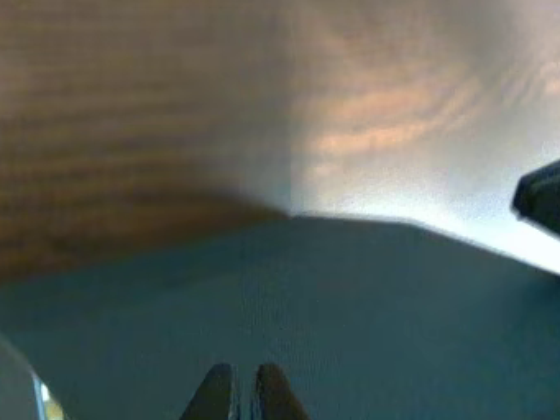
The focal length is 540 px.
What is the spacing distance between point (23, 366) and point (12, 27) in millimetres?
139

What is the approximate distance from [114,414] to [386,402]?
0.069 metres

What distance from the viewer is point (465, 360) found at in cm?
15.9

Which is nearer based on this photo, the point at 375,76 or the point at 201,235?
the point at 201,235

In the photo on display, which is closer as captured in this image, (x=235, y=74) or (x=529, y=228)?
(x=235, y=74)

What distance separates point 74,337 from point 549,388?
0.142 m

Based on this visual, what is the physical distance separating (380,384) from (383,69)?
0.306m

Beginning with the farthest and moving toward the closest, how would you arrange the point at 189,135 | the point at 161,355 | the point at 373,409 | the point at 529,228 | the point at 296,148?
the point at 529,228, the point at 296,148, the point at 189,135, the point at 161,355, the point at 373,409

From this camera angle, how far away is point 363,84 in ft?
1.282

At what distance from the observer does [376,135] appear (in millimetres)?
408

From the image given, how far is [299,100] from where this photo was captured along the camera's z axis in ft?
1.125

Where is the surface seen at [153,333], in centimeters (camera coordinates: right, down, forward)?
(-4.2, 4.1, 17.6)

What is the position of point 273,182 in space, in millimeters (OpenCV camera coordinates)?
(-5, -17, 331)

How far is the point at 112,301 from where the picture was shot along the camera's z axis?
0.668ft

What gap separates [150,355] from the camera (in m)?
0.161

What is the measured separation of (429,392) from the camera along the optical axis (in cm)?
14.2

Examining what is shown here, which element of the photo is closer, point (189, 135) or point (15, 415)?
point (15, 415)

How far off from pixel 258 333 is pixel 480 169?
1.381 feet

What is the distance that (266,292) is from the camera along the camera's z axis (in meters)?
0.210

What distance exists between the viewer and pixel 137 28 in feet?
0.836

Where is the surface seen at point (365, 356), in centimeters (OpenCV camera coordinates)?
(2.5, 4.3, 16.0)

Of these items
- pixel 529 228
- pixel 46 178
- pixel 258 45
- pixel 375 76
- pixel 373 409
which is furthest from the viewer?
pixel 529 228

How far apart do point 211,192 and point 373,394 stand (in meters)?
0.178
